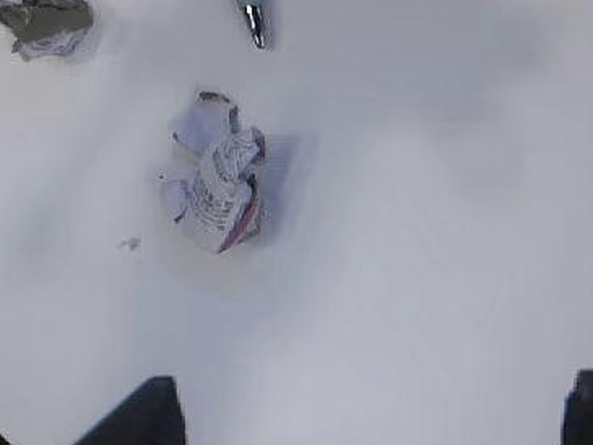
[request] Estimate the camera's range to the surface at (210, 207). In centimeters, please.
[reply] 30.6 cm
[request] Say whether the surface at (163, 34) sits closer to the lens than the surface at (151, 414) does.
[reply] nope
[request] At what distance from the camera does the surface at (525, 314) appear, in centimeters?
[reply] 32.9 cm
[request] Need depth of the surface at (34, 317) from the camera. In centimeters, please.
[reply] 33.6 cm
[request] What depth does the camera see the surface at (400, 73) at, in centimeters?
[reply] 32.8 cm
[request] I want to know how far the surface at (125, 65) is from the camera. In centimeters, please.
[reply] 33.2 cm
